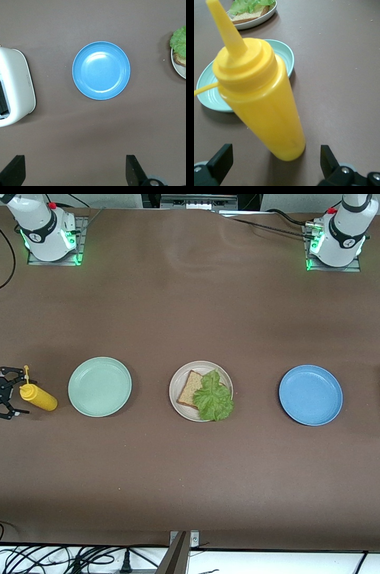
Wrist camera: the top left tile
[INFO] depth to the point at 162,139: 25.9in
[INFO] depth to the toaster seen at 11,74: 17.8in
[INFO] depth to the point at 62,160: 25.7in
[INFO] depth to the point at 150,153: 26.1in
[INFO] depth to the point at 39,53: 23.3in
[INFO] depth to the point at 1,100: 18.9in
